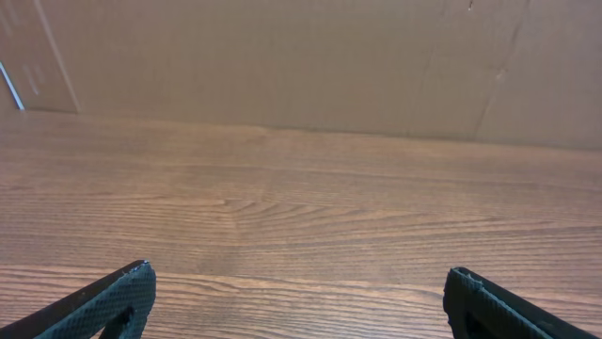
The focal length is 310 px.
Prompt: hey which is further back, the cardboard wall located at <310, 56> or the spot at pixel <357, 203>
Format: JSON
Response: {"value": "cardboard wall located at <310, 56>"}

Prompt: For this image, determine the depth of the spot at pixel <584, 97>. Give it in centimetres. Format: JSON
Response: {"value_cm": 59.5}

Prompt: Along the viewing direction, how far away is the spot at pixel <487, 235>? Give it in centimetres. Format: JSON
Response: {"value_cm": 38.0}

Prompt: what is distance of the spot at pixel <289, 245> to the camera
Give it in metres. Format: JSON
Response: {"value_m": 0.341}

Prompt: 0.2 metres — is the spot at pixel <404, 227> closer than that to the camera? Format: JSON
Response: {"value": false}

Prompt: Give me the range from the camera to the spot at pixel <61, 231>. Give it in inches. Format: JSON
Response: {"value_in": 13.0}

